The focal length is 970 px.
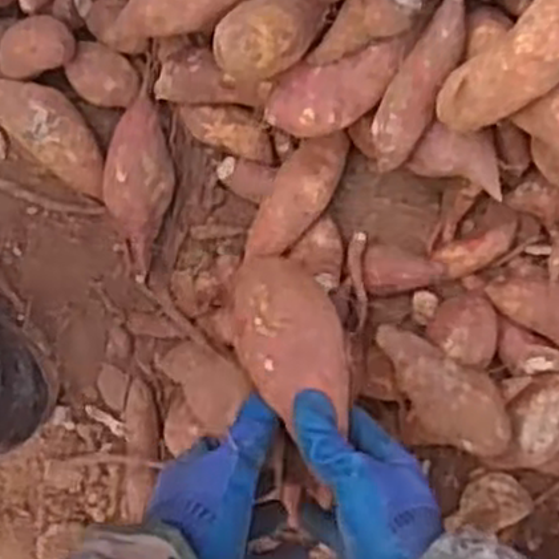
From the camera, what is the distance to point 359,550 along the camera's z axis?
0.546m

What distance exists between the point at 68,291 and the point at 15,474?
0.483ft

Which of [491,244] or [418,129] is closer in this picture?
[418,129]

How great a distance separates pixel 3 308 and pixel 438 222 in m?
0.321

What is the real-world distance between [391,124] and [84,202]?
24.8 cm

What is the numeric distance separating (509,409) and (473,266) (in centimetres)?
9.8

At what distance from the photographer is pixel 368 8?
522mm

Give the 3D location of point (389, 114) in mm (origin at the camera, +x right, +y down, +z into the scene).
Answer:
(65, -98, 566)

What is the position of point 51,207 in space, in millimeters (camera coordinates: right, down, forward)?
(-166, -53, 699)

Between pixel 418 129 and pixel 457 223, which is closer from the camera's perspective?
pixel 418 129

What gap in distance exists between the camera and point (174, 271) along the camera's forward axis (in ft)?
2.304

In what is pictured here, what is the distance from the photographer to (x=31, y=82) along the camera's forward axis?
639 mm

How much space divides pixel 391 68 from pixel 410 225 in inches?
6.46

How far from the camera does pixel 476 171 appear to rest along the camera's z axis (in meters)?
0.599

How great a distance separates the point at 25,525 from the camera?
0.751 meters

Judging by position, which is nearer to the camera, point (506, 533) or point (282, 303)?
point (282, 303)

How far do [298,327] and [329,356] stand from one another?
0.026m

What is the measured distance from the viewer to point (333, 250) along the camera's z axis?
0.674 metres

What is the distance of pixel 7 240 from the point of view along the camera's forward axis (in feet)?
2.318

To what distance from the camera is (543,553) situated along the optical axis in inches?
28.97

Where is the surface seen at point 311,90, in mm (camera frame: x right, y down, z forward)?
(19, -112, 566)
